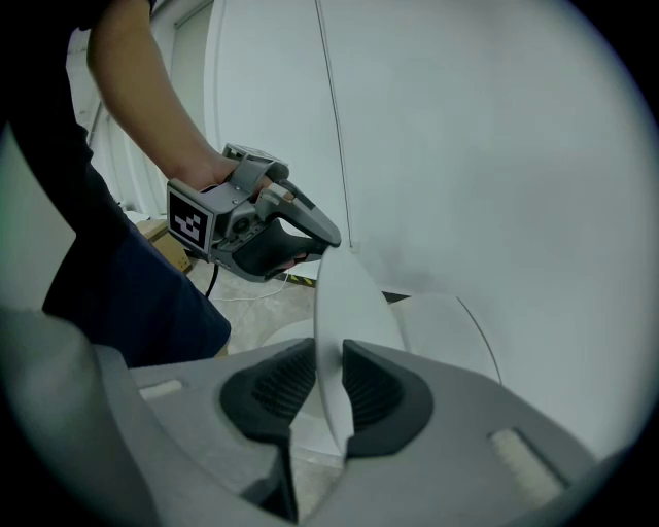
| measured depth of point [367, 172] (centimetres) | 69.1 |
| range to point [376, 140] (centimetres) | 59.6 |
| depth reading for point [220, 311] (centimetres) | 97.1 |
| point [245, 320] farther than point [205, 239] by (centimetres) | 82.5 |
